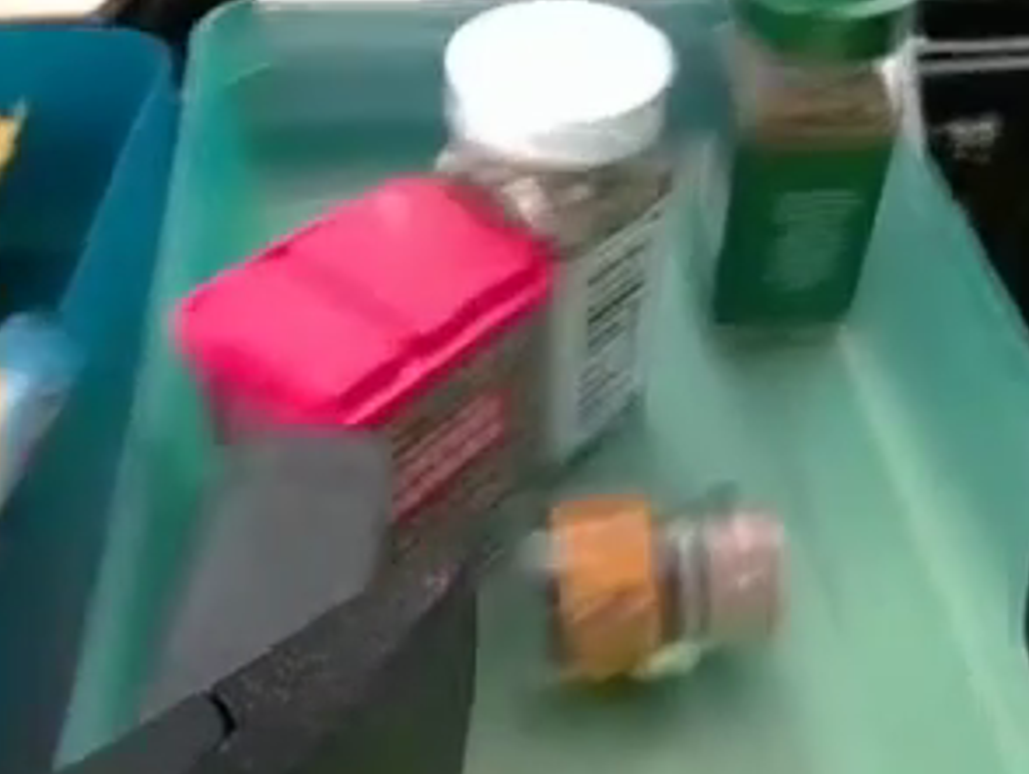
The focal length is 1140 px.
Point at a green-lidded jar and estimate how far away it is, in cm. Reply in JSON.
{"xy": [803, 131], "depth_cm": 27.7}
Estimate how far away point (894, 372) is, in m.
0.312
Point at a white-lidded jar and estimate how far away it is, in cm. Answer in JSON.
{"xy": [561, 169], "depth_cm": 23.0}
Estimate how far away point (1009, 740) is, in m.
0.251
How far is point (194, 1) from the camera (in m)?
0.322
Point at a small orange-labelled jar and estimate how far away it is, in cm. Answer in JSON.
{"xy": [663, 586], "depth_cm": 23.6}
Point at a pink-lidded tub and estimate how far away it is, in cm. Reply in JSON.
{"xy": [365, 327], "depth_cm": 21.1}
